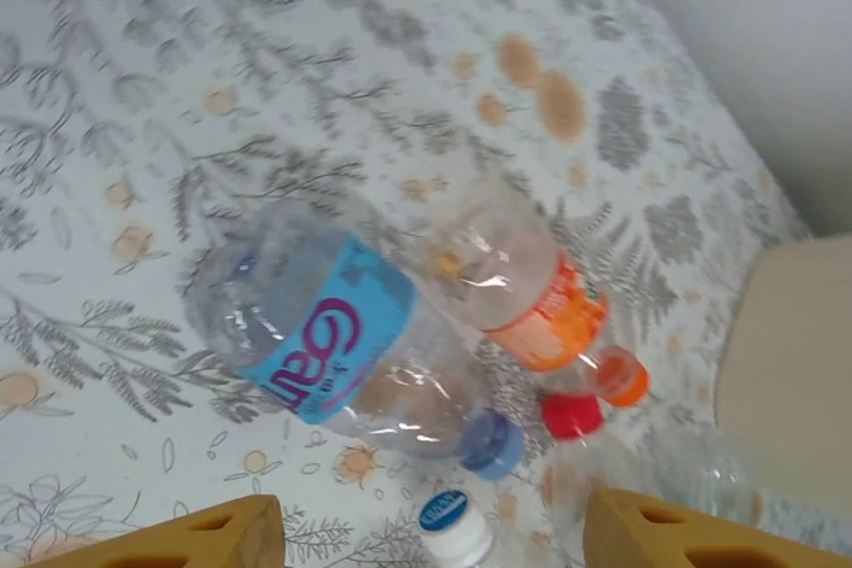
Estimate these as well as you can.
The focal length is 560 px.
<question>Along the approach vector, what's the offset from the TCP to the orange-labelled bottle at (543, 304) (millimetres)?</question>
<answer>Approx. 159 millimetres.</answer>
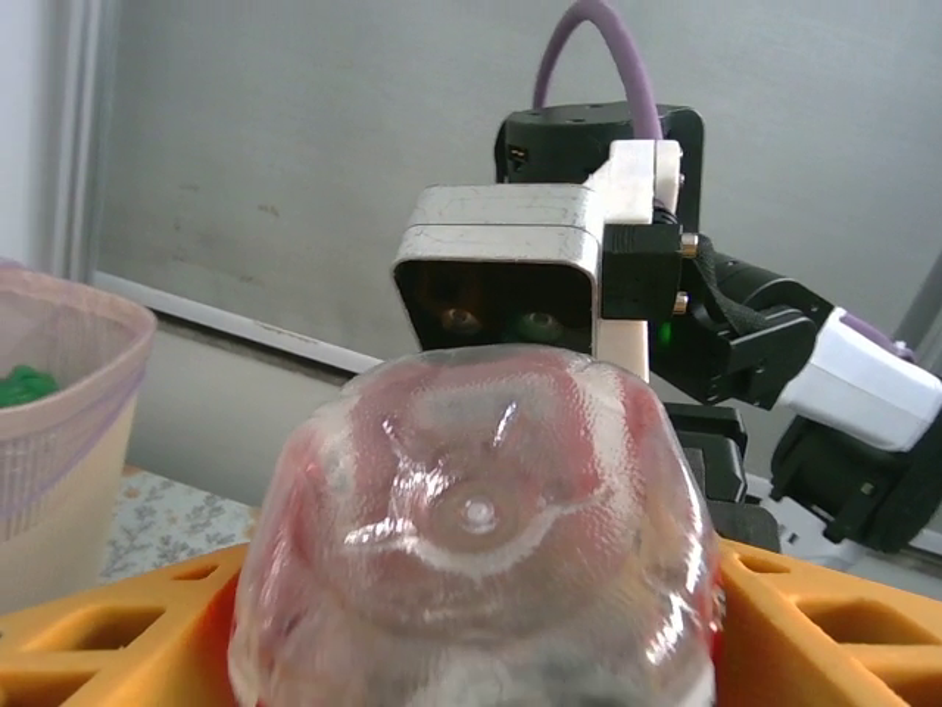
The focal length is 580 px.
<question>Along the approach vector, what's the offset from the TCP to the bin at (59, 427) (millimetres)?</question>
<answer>Approx. 233 millimetres.</answer>
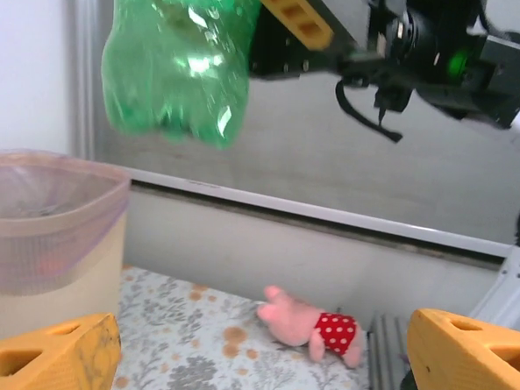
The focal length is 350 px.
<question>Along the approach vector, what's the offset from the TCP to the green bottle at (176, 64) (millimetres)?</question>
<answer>Approx. 63 millimetres.</answer>
